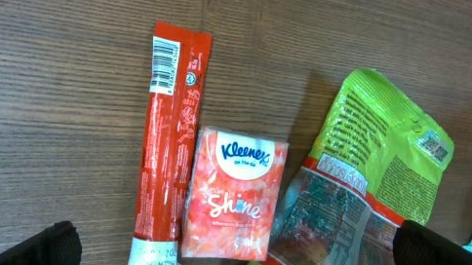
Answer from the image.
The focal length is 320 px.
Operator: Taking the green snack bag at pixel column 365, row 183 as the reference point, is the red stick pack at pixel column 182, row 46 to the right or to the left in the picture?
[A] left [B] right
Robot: A
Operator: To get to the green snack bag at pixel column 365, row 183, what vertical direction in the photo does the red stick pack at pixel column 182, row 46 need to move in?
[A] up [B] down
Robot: B
